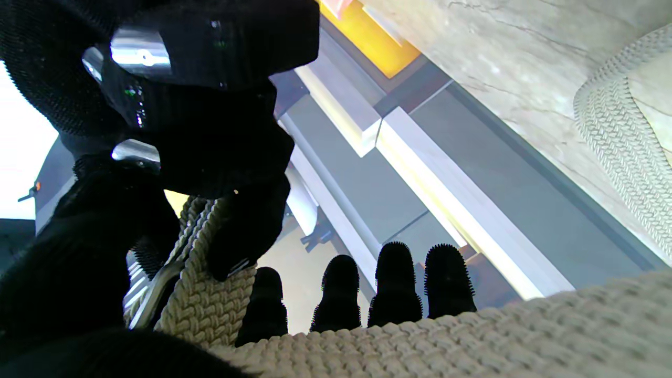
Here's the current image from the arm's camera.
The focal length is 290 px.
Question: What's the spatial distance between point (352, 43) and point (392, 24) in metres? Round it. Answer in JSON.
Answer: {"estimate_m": 0.08}

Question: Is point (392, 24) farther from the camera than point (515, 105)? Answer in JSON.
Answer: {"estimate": true}

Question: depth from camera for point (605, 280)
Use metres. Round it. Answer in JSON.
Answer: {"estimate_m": 0.32}

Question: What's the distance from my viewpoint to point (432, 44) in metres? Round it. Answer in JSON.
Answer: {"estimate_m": 0.40}

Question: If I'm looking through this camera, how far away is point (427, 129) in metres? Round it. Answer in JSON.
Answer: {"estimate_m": 0.44}

